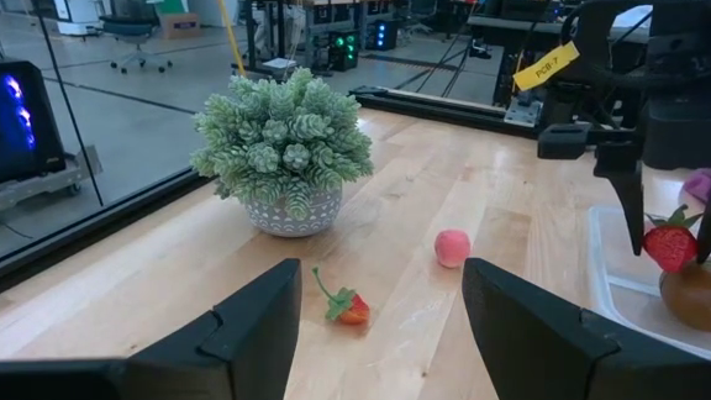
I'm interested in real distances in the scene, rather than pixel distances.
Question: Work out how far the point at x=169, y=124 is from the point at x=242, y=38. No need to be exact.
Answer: about 1.5 m

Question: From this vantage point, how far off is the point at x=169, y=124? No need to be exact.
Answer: about 2.8 m

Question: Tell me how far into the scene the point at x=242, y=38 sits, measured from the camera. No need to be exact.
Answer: about 3.9 m

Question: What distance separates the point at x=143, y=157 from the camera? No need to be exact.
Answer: about 2.3 m

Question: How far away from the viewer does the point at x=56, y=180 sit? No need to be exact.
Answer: about 1.9 m

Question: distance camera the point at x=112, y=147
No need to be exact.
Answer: about 2.4 m

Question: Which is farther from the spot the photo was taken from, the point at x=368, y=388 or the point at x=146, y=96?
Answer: the point at x=146, y=96

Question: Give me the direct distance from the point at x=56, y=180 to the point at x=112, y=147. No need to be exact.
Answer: about 0.6 m

